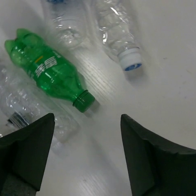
Q: how far are the fingertips from the green bottle at pixel (51, 71)? (in m) Roughly 0.103 m
